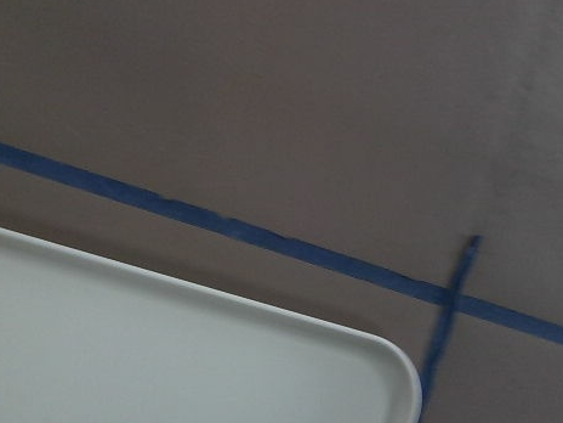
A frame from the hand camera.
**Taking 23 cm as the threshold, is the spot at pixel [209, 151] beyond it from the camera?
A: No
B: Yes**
B

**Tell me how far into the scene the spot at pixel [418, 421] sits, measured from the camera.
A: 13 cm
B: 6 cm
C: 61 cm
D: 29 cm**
D

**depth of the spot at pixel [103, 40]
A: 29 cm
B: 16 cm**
A

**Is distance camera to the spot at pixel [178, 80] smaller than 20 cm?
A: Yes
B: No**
B

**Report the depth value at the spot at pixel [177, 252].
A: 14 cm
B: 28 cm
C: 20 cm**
B

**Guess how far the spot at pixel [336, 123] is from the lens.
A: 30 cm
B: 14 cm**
A

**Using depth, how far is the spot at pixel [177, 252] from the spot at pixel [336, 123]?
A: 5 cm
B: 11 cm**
B

